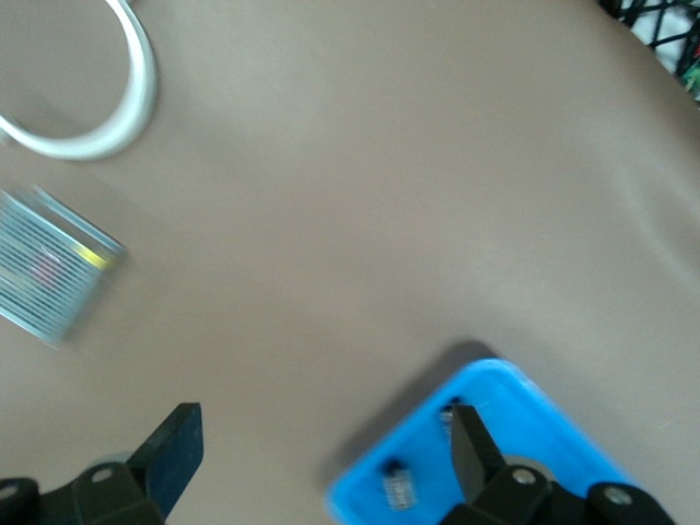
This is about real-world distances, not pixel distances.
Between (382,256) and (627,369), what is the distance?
31.0cm

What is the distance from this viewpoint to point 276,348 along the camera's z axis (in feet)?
1.525

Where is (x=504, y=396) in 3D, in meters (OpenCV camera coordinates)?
(0.171, 0.147, 0.479)

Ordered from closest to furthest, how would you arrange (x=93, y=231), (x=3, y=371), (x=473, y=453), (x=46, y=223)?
(x=473, y=453) < (x=46, y=223) < (x=93, y=231) < (x=3, y=371)

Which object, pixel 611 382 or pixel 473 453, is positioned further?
pixel 611 382

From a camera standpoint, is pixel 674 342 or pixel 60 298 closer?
pixel 60 298

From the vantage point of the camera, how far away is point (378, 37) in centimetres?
39.9

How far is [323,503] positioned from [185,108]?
0.469 metres

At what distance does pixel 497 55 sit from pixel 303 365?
37.4 centimetres

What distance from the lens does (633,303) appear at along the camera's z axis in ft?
1.510

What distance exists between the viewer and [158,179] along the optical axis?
1.391 ft

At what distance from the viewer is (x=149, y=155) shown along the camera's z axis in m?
0.419

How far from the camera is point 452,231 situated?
44.0 cm

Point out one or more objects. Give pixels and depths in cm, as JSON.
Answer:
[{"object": "metal power supply", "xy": [49, 268], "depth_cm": 40.8}]

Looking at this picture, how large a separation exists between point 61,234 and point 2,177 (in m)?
0.099

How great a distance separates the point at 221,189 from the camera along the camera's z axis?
42.7 cm

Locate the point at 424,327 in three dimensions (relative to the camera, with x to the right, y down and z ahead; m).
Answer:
(0.078, 0.066, 0.463)

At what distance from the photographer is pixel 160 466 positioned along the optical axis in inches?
4.69
